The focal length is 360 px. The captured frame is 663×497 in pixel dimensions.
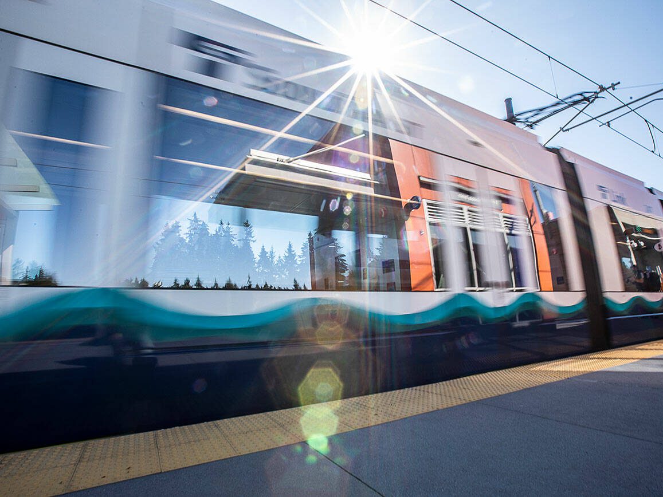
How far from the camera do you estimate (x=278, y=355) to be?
7.90 feet

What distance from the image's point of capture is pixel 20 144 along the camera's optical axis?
6.31ft

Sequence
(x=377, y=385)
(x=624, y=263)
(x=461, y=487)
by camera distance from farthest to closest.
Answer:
(x=624, y=263) → (x=377, y=385) → (x=461, y=487)

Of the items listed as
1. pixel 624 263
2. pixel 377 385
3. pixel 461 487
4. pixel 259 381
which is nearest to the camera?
pixel 461 487

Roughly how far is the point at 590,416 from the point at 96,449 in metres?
2.96

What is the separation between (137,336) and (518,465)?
6.80 ft

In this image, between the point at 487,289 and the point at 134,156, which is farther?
the point at 487,289

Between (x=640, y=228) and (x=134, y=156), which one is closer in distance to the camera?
(x=134, y=156)

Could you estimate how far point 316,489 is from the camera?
157 cm

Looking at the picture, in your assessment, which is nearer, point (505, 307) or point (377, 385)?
point (377, 385)

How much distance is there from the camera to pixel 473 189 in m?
3.64

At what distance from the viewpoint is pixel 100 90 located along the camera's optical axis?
2125mm

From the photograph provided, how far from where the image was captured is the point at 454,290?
3.23m

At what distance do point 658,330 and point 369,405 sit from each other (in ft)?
18.7

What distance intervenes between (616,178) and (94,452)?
7243 millimetres

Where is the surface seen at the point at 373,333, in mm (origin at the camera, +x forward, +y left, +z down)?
(2759, -323, 650)

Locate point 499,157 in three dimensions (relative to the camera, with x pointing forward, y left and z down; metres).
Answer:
(4.06, -1.92, -1.04)

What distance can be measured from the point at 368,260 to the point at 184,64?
1.83 metres

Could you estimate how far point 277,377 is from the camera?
242 centimetres

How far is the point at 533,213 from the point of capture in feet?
13.6

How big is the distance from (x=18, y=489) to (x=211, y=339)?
99 centimetres

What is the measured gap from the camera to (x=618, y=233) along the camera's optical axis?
5.24 metres

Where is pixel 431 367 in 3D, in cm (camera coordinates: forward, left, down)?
(315, -89, 105)
